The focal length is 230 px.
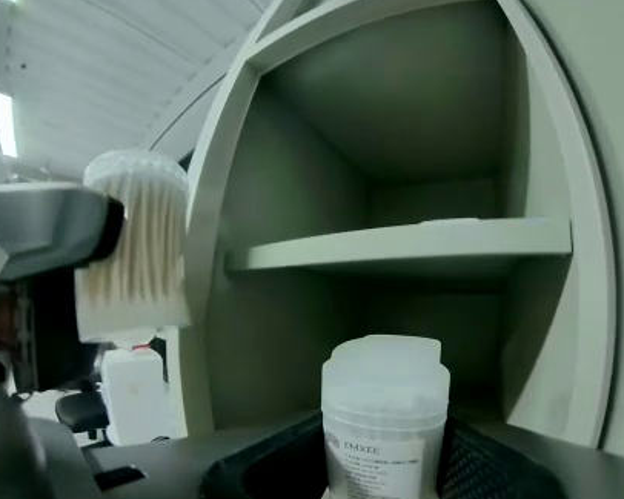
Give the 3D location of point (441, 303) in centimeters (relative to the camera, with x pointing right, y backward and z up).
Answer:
(26.0, -40.9, -10.5)

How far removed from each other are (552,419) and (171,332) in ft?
0.949

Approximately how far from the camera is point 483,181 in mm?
413

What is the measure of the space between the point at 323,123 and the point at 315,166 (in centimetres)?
7.2

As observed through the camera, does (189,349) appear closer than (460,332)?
Yes

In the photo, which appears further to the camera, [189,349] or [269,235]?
[269,235]

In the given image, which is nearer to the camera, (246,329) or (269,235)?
(246,329)

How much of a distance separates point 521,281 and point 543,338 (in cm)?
10.7

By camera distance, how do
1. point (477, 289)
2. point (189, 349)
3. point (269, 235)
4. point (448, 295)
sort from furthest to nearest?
1. point (448, 295)
2. point (477, 289)
3. point (269, 235)
4. point (189, 349)

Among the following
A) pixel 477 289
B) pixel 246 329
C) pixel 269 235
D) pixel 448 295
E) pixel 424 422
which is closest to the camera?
pixel 424 422

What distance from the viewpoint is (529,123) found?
141mm

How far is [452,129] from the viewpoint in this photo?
0.318 m

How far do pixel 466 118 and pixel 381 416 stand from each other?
40.3 centimetres

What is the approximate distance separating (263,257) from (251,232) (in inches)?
2.97

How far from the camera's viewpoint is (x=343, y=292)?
43.6 cm

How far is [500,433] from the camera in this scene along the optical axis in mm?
41

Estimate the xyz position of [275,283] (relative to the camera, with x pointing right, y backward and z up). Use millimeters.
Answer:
(-47, -304, -42)

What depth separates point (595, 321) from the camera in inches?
1.85

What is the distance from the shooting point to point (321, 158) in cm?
40.4

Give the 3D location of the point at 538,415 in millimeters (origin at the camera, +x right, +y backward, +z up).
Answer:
(158, -86, -118)

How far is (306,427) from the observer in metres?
0.070

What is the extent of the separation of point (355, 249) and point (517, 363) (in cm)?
23.1

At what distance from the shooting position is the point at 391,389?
5.9cm
